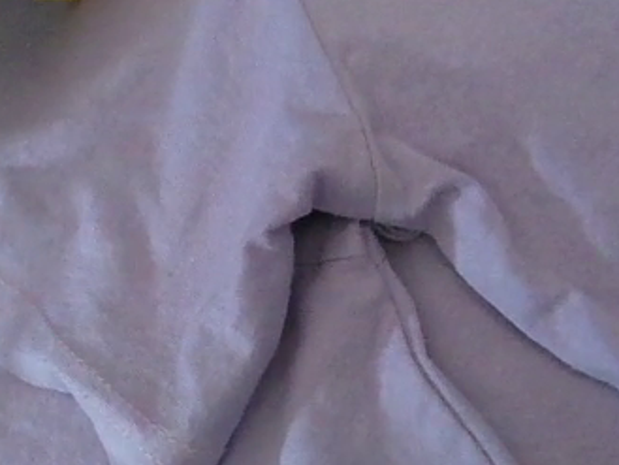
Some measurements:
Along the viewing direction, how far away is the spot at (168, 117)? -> 211 mm
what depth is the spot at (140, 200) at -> 207 mm
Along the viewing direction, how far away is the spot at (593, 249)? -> 166 mm
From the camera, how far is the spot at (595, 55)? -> 190 mm
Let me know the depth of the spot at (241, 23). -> 210 mm
